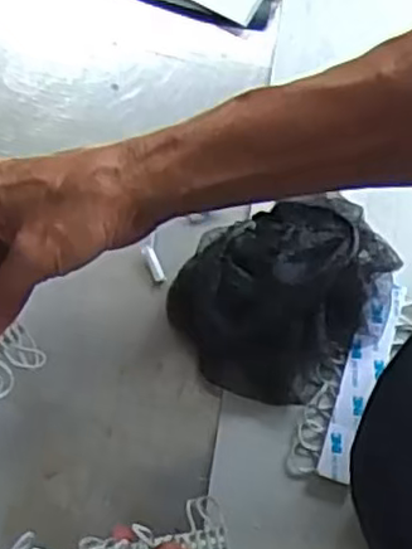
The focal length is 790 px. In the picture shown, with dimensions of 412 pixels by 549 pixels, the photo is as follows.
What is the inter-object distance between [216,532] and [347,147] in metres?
0.227

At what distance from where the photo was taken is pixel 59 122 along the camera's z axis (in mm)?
594

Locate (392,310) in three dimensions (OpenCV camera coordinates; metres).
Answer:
(0.124, 0.025, 0.537)

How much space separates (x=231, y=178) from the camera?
15.22 inches

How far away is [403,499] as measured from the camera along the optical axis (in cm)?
37.3

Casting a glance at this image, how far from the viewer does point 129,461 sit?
0.511 metres

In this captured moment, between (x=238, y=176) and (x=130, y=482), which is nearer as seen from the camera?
(x=238, y=176)

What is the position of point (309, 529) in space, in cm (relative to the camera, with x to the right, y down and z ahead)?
(6.6, 16.3, 50.1)

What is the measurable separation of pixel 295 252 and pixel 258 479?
0.148 meters

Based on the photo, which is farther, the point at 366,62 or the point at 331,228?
the point at 331,228

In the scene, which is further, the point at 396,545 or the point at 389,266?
the point at 389,266

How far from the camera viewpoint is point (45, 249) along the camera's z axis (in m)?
0.375

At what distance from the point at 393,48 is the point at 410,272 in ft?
0.802

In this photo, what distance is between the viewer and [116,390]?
1.718 ft

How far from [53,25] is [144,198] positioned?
0.954ft

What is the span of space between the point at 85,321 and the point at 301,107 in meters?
0.234

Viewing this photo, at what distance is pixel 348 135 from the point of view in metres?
0.378

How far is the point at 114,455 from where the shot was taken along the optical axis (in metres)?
0.510

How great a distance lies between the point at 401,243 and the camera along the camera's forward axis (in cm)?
58.3

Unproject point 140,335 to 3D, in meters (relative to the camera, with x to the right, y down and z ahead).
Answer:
(-0.045, 0.042, 0.541)

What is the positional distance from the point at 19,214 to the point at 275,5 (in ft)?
1.108
